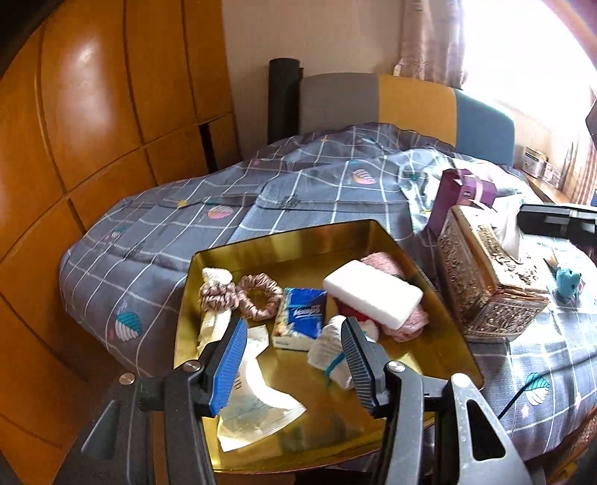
Does the spot at pixel (437, 408) appear deeper in the image than the spot at pixel (343, 313)? Reply YES or NO. -> NO
Does the spot at pixel (137, 280) appear deeper in the image than the spot at pixel (177, 355)? Reply YES or NO. -> YES
Does the spot at pixel (455, 330) appear deeper in the image than the spot at pixel (316, 115)? Reply YES or NO. -> NO
Can you tell how far the spot at pixel (258, 405) is from the camera, in m? Round it. Just the number. -> 0.16
